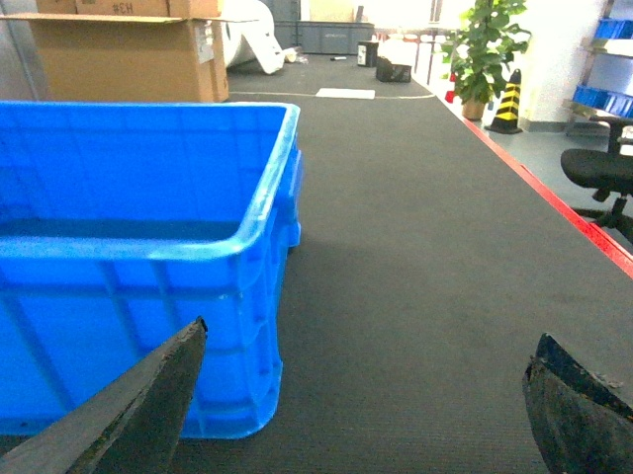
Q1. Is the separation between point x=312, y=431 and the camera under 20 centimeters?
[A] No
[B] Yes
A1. A

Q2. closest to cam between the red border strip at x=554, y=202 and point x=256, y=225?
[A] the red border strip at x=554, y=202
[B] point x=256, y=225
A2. B

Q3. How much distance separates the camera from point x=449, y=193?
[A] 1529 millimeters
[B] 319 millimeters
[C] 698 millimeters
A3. C

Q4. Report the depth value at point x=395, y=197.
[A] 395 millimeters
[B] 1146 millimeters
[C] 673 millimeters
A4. C

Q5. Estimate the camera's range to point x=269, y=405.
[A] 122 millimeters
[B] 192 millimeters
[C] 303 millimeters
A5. C

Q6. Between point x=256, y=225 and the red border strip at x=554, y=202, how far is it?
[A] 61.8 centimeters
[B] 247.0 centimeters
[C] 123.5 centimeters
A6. A

